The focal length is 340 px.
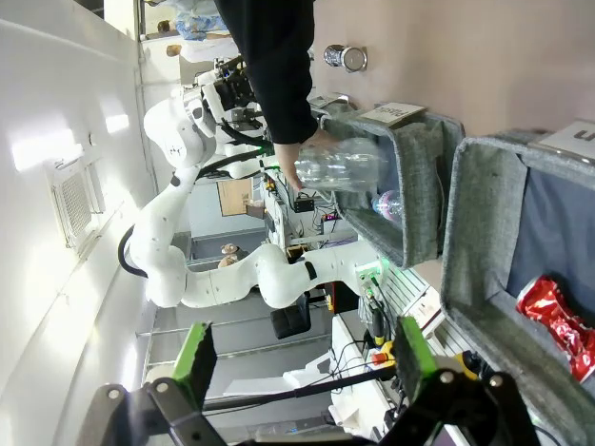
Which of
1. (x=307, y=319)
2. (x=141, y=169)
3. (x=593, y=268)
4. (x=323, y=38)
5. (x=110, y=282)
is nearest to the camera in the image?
(x=593, y=268)

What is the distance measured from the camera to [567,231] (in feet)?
0.889

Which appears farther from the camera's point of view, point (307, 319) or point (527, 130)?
point (307, 319)

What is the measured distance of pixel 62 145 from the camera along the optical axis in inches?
94.97

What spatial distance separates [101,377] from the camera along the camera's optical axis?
8.263 ft

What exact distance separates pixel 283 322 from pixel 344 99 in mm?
2299

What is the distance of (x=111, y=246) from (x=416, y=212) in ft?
11.674

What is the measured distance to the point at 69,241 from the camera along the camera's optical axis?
94.47 inches

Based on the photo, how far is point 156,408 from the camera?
87 mm

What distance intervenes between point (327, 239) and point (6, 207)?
226.0 cm

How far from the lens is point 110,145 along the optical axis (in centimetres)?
352.0

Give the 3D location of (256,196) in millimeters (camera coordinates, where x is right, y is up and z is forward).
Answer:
(-412, 269, 3442)

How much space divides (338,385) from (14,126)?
97.76 inches

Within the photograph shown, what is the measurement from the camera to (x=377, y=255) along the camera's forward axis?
103.9cm

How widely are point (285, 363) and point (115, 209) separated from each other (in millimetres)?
2446

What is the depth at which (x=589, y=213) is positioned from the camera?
0.239 meters

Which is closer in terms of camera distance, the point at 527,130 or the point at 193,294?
the point at 527,130

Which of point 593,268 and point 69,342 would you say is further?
point 69,342

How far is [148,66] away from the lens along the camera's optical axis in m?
4.573

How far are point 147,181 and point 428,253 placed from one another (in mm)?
4942

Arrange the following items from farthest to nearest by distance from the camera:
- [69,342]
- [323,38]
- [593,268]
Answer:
1. [69,342]
2. [323,38]
3. [593,268]

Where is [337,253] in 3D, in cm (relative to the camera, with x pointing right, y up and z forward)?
(12.2, -9.3, 104.4)

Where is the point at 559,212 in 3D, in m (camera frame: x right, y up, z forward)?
(0.267, 0.012, 0.279)
